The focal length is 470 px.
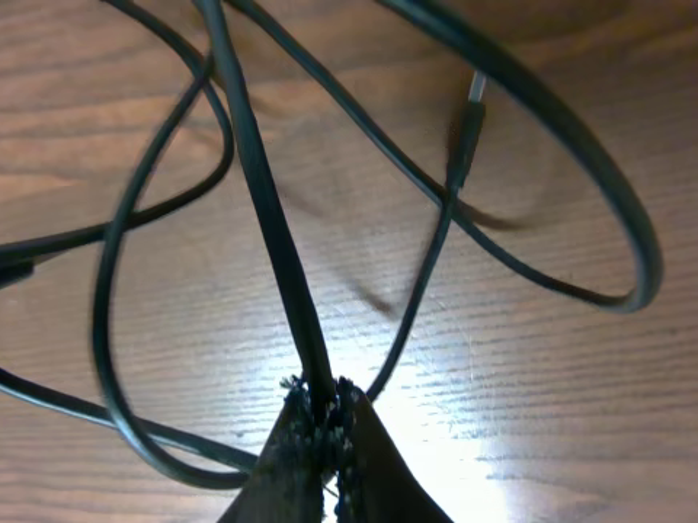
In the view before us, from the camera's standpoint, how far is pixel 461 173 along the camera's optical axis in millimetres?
196

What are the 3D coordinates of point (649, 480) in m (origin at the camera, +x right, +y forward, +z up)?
(0.126, 0.206, -0.092)

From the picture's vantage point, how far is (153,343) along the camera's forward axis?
227mm

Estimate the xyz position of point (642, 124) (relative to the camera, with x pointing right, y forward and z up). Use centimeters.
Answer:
(11.1, 18.6, 5.2)

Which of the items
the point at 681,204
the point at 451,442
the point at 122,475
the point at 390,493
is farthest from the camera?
the point at 122,475

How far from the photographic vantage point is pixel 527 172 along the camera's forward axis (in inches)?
7.64

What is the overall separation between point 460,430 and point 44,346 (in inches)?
8.38

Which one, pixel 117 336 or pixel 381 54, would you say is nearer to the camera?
pixel 381 54

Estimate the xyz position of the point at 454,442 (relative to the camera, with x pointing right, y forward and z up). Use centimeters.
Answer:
(4.7, 21.5, -8.1)

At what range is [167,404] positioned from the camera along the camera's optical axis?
0.23 metres

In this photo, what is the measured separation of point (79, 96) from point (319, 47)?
117 millimetres

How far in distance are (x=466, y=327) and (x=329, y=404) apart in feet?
0.42

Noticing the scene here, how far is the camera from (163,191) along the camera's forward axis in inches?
8.45

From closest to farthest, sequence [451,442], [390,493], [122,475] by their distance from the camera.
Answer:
[390,493] < [451,442] < [122,475]

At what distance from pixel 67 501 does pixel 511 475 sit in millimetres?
233

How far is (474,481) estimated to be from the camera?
21.7 cm

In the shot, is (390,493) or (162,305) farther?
(162,305)

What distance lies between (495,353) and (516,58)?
12.0cm

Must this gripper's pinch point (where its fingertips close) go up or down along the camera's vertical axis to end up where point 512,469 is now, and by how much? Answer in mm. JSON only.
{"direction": "down", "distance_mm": 58}

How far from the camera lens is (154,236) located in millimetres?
219

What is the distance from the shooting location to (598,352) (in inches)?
7.92

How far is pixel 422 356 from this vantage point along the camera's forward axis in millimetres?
211

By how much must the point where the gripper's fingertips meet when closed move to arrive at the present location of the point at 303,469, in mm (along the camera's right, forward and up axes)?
(0, -28, 5)

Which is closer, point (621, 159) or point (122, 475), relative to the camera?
point (621, 159)

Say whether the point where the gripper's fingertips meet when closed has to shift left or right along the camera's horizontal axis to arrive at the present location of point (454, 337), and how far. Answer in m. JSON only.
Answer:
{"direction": "right", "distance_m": 0.052}

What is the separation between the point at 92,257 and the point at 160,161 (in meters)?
0.06

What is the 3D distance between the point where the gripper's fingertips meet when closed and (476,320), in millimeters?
127
